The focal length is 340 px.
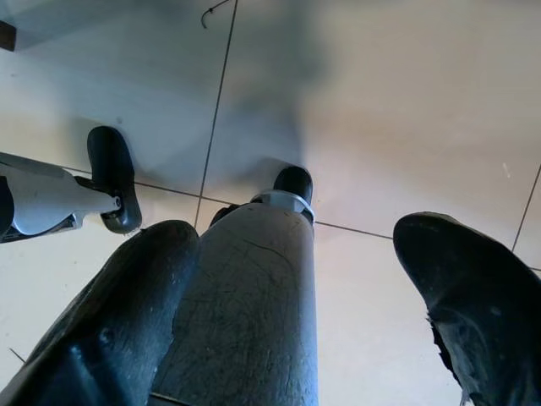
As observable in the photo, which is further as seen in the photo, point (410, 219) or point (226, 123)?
point (226, 123)

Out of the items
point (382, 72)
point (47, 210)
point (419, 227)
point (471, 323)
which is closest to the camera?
point (471, 323)

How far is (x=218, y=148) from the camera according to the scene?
61.1cm

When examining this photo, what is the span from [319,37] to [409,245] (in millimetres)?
554

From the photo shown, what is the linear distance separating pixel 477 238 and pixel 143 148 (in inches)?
24.43

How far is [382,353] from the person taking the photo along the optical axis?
2.177 ft

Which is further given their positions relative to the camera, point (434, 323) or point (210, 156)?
point (210, 156)

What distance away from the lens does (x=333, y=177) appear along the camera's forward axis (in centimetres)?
60.7

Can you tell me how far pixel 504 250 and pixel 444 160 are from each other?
23.15 inches

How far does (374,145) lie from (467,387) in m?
0.553

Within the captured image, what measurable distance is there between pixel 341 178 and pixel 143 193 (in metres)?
0.369

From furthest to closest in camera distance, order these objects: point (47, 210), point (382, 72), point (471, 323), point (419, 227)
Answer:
point (382, 72), point (47, 210), point (419, 227), point (471, 323)

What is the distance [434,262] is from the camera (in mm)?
83

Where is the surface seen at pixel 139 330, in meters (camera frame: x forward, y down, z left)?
(0.066, 0.026, 0.025)

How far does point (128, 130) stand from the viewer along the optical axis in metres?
0.617

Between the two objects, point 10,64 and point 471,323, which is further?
point 10,64

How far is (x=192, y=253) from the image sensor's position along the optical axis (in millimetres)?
96

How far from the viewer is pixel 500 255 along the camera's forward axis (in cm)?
7.0

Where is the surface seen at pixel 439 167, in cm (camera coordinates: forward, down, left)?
(59.7, -5.7, -30.1)

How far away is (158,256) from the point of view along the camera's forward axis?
0.079 metres

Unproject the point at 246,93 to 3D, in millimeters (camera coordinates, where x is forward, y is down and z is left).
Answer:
(590, -185, 40)

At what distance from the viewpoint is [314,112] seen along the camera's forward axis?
58.5 cm

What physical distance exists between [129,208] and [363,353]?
1.723 ft
